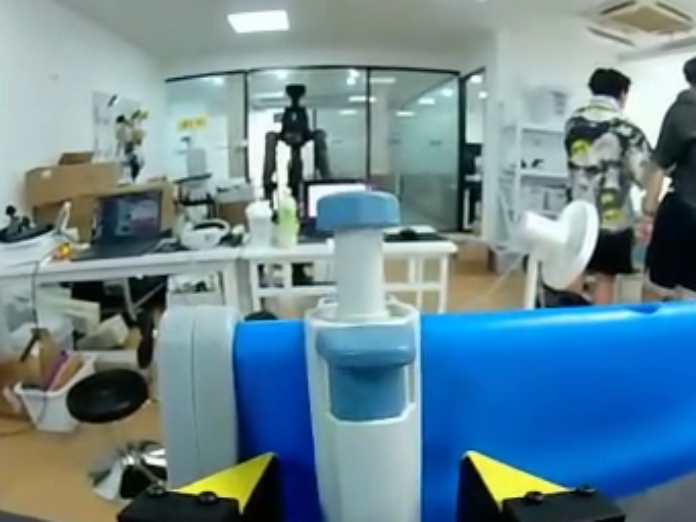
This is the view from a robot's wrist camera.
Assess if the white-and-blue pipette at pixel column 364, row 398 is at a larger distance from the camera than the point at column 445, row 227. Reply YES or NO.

NO.

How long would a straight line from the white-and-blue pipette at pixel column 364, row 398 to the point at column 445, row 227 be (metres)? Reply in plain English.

About 6.03 m apart.

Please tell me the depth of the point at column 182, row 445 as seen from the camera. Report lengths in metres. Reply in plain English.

Its depth is about 0.10 m.

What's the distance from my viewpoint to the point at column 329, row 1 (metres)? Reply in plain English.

Estimated at 3.62 m.

